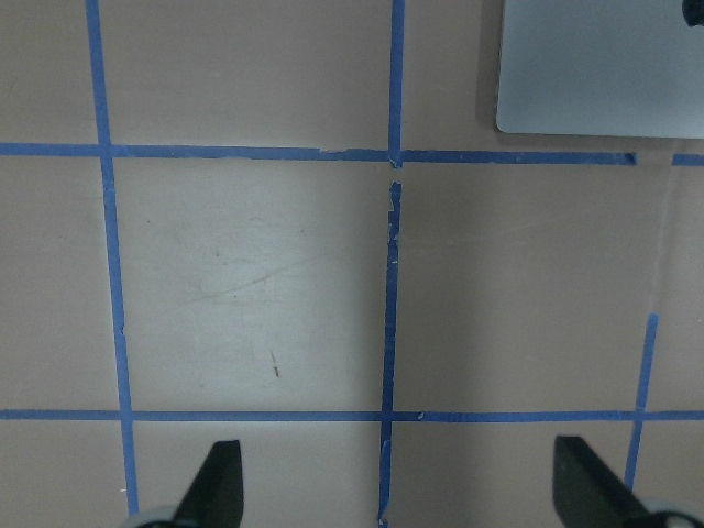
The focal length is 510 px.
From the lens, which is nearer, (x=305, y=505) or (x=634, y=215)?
(x=634, y=215)

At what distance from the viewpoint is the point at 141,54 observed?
1.341 feet

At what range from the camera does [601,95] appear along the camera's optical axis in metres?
0.418

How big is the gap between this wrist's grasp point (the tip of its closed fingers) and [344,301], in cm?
30.0

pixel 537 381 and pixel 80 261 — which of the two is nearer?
pixel 80 261

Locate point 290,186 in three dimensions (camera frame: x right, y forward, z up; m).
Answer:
(-0.054, 0.435, 0.068)

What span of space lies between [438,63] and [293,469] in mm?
391

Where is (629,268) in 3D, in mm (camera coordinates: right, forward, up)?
(247, 457, -3)

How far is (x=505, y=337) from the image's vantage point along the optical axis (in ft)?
1.539

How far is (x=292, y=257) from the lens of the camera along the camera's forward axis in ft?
1.470

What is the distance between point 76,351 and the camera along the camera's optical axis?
1.513 feet

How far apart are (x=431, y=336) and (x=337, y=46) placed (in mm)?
262

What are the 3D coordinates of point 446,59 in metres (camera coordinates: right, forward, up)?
(0.074, 0.415, 0.168)

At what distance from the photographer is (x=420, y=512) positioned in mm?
506

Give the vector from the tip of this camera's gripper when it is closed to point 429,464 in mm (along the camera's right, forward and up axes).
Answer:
(60, 335, -136)

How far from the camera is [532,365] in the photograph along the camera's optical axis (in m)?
0.476

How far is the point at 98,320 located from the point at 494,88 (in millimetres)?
398

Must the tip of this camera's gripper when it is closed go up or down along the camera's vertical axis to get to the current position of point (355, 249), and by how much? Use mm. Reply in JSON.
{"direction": "up", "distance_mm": 72}

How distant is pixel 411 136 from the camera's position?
0.428m

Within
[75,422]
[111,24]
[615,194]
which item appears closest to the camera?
[111,24]

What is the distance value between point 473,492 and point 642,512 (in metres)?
0.432

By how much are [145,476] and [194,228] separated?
249 mm

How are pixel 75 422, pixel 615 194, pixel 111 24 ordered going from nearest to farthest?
pixel 111 24 → pixel 615 194 → pixel 75 422

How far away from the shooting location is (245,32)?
1.335 feet

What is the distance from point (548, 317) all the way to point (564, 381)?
0.218ft

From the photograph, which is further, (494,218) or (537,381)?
(537,381)

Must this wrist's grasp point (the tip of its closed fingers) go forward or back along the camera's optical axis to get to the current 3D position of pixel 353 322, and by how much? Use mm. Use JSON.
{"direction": "forward", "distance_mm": 302}
